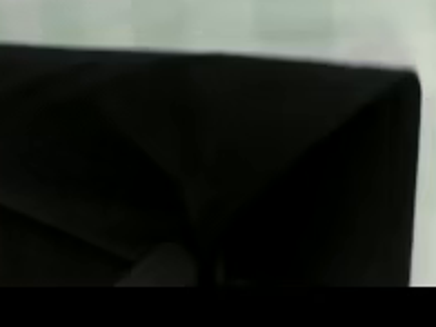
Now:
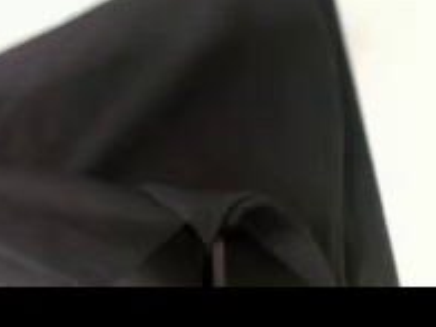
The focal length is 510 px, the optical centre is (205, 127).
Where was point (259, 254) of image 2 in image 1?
on the gripper
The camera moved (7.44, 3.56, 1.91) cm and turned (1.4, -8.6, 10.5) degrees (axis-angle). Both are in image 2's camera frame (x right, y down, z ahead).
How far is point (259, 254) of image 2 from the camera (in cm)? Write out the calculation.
In image 1: it moves with the camera, so can't triangulate
Depth by eye ≈ 15.1 cm
